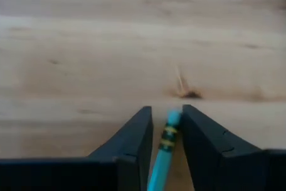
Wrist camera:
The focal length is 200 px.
(1) From where this photo was taken, how far away is the teal pencil @ <165, 144>?
Solution: Approximately 10.1 cm.
(2) As viewed from the wrist camera, by how much is the teal pencil @ <165, 144> above or below the gripper's line?
Solution: Down 1.0 cm.
